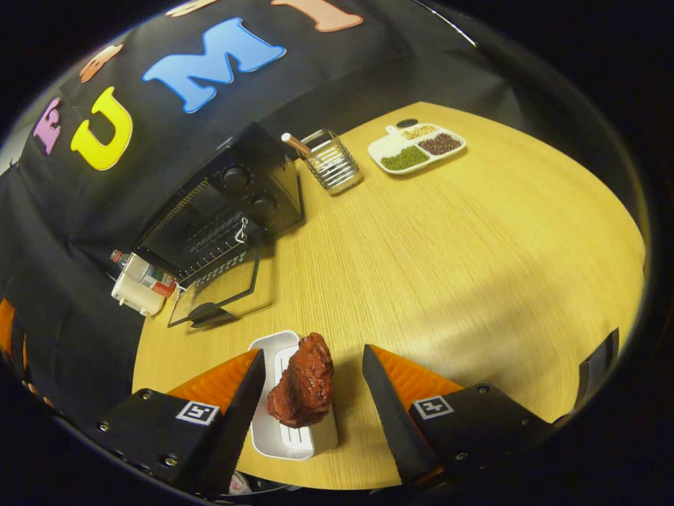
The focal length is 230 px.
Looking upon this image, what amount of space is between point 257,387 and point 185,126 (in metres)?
0.70

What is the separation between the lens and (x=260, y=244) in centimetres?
34.1

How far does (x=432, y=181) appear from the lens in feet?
0.92

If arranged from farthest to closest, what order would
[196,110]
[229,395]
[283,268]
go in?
[196,110] > [283,268] > [229,395]

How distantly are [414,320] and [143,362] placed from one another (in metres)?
0.71

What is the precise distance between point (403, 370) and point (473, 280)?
123 mm

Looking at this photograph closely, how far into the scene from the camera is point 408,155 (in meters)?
0.32

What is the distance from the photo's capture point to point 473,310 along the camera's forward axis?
0.16m

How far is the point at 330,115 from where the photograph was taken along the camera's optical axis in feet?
1.64

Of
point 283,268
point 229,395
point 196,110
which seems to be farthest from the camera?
point 196,110

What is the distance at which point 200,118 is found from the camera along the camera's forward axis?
0.43 m

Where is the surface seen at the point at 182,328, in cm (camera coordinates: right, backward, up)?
(-32.4, -37.3, -18.4)

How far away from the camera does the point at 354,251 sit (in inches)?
11.02

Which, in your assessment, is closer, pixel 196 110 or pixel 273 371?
pixel 273 371

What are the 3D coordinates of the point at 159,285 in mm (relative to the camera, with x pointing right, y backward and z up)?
(-415, -406, -87)

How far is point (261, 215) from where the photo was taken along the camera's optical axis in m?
0.33

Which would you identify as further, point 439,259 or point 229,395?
point 439,259

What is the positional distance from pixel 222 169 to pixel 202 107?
405mm

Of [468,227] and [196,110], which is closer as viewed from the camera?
[468,227]

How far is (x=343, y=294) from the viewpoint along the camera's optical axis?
24.6 cm

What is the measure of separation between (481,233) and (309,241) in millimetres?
237

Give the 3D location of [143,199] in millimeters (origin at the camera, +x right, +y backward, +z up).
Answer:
(-659, -545, 222)

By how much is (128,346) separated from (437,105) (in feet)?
5.87
